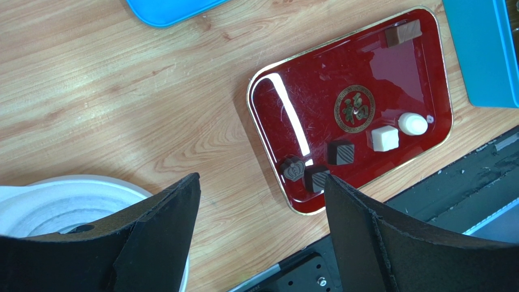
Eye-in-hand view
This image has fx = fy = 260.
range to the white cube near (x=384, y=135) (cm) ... 30.6
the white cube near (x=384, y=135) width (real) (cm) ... 3.0
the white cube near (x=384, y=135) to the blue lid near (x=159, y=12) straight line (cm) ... 26.6
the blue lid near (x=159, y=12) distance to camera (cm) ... 23.0
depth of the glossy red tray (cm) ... 29.4
